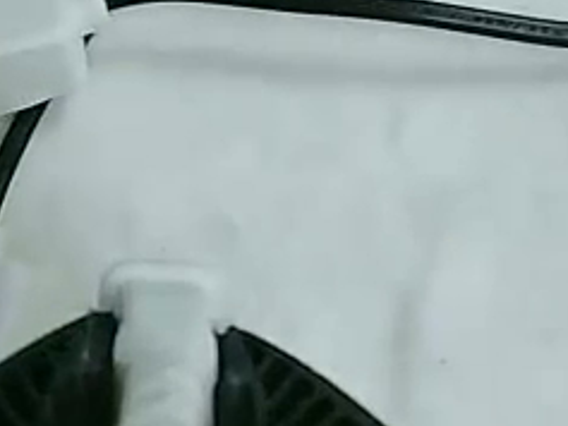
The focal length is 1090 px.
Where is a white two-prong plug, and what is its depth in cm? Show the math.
Pixel: (159, 312)
Edges: (118, 381), (214, 381)
Apparent size = 214 − 118 = 96 px
Actual size ≈ 1.1 cm
Distance from the camera = focal length × actual size ÷ apparent size = 1090 × 1.1 ÷ 96 = 12.5 cm
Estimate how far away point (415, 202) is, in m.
0.222
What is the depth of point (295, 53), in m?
0.238
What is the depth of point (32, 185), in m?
0.237
